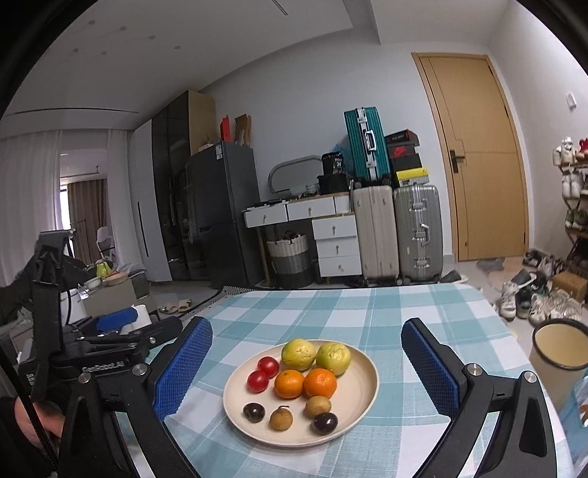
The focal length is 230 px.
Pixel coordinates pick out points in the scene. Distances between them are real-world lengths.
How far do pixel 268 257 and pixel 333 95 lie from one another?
1748 millimetres

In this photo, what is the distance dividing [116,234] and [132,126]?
5.322ft

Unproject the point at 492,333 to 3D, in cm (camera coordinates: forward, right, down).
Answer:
(24.9, 32.3, 14.7)

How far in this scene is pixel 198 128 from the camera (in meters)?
2.29

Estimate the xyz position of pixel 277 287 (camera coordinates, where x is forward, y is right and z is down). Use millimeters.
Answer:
(2034, -150, 432)

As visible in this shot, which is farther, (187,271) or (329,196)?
(187,271)

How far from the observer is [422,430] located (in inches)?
5.75

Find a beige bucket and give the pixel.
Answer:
(564, 346)

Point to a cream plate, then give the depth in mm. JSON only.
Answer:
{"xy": [362, 391], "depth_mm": 228}

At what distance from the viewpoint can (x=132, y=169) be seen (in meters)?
2.69

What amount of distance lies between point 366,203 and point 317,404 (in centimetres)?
156.7

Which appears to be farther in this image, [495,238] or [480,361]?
[495,238]

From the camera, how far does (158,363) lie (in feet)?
0.22

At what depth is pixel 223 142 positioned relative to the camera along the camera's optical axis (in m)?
1.97

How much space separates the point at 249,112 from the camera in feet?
7.78

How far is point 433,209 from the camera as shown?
55.38 inches

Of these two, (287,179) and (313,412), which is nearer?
(313,412)

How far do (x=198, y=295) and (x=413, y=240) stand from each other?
6.754 feet

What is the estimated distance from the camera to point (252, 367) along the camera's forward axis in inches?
11.93
